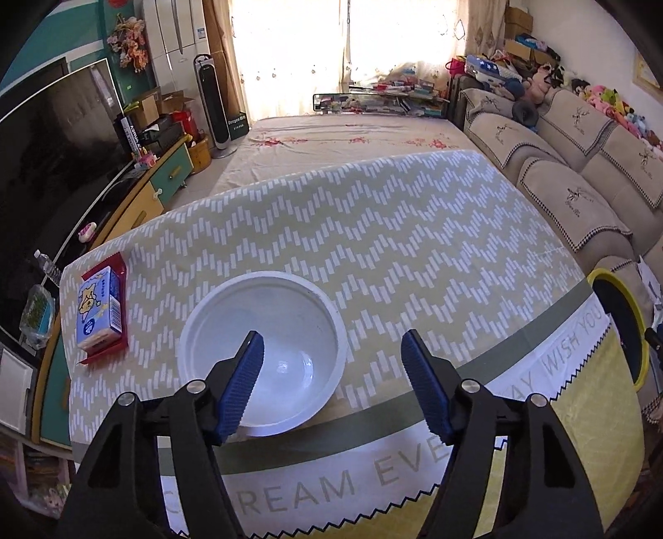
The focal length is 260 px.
The table at (373, 231) or the bowl at (270, 348), which one's closer? Should be the bowl.
the depth at the red tray at (120, 265) (cm)? That's 21.3 centimetres.
Estimate depth: the spot at pixel (369, 188). I need it in cm. 26.1 centimetres or so.
Please determine how far apart the spot at pixel (364, 342) and the bowl at (270, 348) are. I need it in cm. It's about 6.5 centimetres.
Need the farther of the spot at pixel (202, 322) and the spot at pixel (381, 331) from the camera. It's the spot at pixel (381, 331).
Check: the spot at pixel (291, 75) nearer than 77 centimetres to camera? Write 1 for yes and 0 for no. 0
So how far away from us is the spot at pixel (434, 390) in this picture (cm)? Approximately 7.3 centimetres.
Compute the depth of the spot at pixel (210, 153) in camera coordinates. I need it in cm. Approximately 185.1 centimetres.
